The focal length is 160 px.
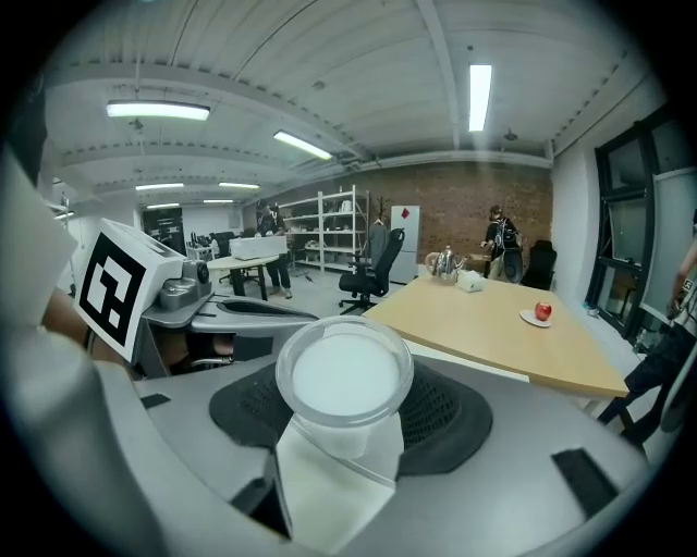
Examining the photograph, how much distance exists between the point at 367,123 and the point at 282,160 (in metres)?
2.41

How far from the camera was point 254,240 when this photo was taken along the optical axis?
181.9cm

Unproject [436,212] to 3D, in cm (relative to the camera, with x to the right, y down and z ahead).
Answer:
(174.9, -123.4, 294.8)

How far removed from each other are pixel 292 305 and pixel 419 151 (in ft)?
12.96

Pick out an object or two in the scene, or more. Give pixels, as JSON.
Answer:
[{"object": "cup", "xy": [344, 378]}]

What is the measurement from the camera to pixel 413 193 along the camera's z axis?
10.156 feet

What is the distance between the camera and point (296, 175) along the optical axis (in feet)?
13.87

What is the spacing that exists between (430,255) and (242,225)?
7.22 m

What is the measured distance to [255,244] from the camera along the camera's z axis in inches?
72.19

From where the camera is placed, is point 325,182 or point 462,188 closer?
point 462,188

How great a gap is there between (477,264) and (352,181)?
337.8 centimetres

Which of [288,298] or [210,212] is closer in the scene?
[288,298]

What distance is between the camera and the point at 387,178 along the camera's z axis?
3306 mm

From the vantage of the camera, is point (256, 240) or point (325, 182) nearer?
point (256, 240)

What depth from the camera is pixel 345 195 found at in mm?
3340

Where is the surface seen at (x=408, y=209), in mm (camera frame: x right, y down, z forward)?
(1071, -1154, 2712)

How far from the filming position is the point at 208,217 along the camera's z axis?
4.93 m

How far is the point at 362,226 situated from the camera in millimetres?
3847
